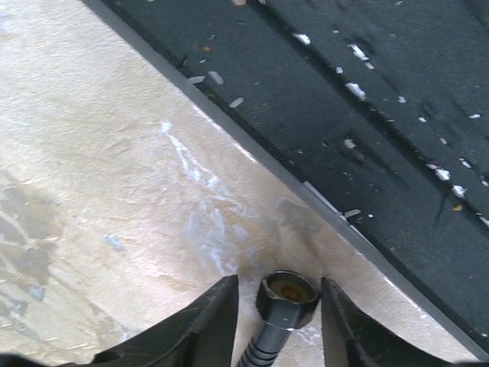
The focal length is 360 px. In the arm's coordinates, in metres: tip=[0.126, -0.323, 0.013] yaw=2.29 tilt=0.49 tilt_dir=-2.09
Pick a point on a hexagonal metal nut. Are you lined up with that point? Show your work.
Hexagonal metal nut: at (288, 297)
Where the gripper would land: (279, 286)
Error right in the picture ≈ 0.006 m
Error up in the picture ≈ 0.002 m
Picture right, in the arm's axes = (cos(yaw), sin(yaw)) = (cos(2.29), sin(2.29)) = (-0.659, 0.752)
Picture up, in the arm's axes = (-sin(yaw), cos(yaw)) = (-0.752, -0.659)
Move = error right * picture right + error up * picture up = 0.006 * (-0.659, 0.752) + 0.002 * (-0.752, -0.659) = (-0.005, 0.003) m
Goal = tip + move = (0.126, -0.323) + (-0.005, 0.003) = (0.121, -0.320) m
Distance to move = sqrt((-0.005)^2 + 0.003^2) = 0.006 m
Lined up (within 0.02 m)? 0.006 < 0.02, so yes
